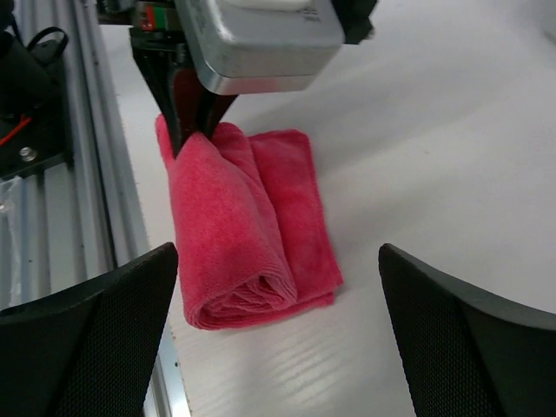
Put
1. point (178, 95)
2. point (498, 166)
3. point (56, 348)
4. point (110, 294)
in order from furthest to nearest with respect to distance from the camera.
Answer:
1. point (498, 166)
2. point (178, 95)
3. point (110, 294)
4. point (56, 348)

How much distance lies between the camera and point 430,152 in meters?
0.27

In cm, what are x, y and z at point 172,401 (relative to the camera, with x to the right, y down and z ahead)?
(-6.9, 12.0, 21.2)

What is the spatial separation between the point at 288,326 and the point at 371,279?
0.209 ft

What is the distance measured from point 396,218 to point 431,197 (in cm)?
3.2

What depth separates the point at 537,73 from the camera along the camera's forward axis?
294mm

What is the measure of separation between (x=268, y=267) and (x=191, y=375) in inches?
4.05

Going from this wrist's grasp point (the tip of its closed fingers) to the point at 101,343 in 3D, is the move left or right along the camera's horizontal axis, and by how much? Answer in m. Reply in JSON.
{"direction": "left", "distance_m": 0.046}

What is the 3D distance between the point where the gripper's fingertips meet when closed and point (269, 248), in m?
0.03

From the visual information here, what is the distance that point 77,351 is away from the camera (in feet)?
0.26

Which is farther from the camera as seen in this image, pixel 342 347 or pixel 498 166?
pixel 498 166

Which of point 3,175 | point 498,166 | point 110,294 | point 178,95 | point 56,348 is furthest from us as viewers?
point 3,175

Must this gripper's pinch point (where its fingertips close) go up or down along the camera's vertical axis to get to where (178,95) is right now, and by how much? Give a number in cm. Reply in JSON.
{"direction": "up", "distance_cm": 7.8}

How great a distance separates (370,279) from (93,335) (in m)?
0.18

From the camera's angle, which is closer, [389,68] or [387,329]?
[387,329]

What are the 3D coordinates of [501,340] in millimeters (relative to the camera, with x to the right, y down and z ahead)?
(44, 26, 68)

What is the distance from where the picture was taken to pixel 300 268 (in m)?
0.22

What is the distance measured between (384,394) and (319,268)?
0.08 m

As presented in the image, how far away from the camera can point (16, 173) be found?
1.019ft

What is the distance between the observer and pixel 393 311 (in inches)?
5.24

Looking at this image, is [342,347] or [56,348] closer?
[56,348]

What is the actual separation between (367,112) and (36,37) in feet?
1.32

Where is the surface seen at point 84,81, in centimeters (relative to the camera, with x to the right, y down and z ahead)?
(-22.4, -14.8, 38.2)

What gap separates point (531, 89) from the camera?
28.6cm

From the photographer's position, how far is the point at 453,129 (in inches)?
10.92

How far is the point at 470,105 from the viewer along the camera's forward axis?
0.940 feet

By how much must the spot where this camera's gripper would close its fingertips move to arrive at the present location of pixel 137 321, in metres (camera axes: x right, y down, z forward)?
(-0.046, 0.019, -0.040)
